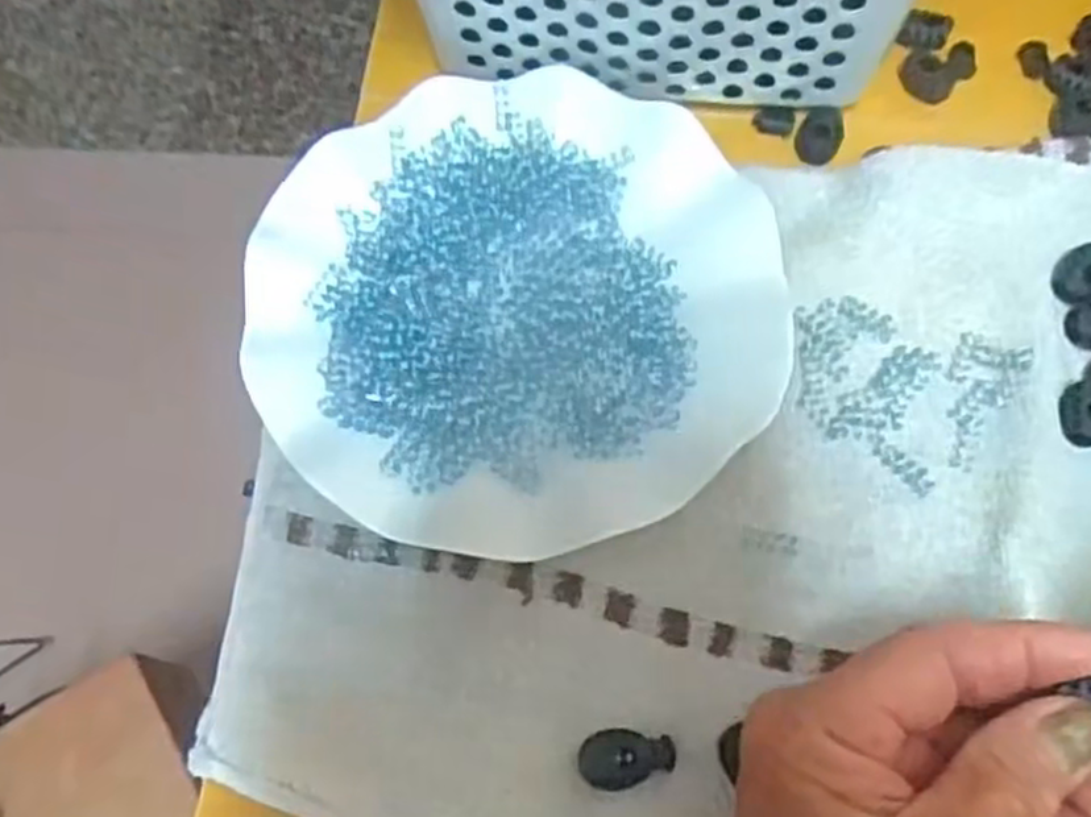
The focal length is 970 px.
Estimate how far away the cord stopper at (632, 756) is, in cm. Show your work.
Edges: (576, 760), (676, 760)
Physical span ≈ 3.0 cm
Span in the image = 676 - 576 = 100 px
Distance from the camera = focal length × physical span / span in the image = 970 × 3.0 / 100 = 29.1 cm
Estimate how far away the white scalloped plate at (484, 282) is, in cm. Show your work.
Edges: (243, 324), (795, 324)
Physical span ≈ 19.6 cm
Span in the image = 795 - 243 = 552 px
Distance from the camera = focal length × physical span / span in the image = 970 × 19.6 / 552 = 34.4 cm
